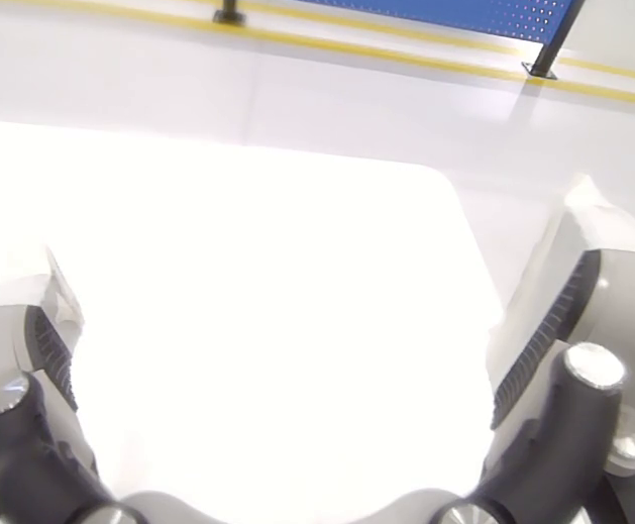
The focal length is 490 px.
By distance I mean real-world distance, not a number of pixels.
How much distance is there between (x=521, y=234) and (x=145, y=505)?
1.52 metres

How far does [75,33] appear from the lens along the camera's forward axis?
172.8 centimetres

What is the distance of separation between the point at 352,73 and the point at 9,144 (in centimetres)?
166.1

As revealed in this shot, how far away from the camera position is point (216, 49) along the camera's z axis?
1810 millimetres

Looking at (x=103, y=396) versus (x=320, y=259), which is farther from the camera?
(x=320, y=259)

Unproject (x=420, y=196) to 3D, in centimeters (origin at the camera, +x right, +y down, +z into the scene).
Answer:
(9.7, -6.1, 45.4)

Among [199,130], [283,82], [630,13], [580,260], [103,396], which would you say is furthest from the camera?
[630,13]

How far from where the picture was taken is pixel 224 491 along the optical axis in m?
0.27

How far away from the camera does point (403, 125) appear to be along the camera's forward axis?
1699 millimetres

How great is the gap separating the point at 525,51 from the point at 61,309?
2555 mm

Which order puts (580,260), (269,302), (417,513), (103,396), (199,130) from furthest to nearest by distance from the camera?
(199,130), (269,302), (103,396), (580,260), (417,513)

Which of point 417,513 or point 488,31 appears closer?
point 417,513

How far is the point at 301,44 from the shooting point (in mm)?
1950

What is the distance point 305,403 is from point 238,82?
5.249 feet

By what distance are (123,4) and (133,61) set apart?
1.507 feet

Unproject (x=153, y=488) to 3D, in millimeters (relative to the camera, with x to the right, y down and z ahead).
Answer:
(-85, 118, 261)

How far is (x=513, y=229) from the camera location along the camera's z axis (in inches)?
57.24

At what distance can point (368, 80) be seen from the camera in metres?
1.86

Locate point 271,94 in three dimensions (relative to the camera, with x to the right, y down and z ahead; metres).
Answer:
(-0.163, -0.594, 1.684)

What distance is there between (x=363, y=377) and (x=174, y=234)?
17.7 cm

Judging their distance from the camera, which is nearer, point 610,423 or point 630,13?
point 610,423

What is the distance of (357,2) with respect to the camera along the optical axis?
78.59 inches

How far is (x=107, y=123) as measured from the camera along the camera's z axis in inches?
56.63
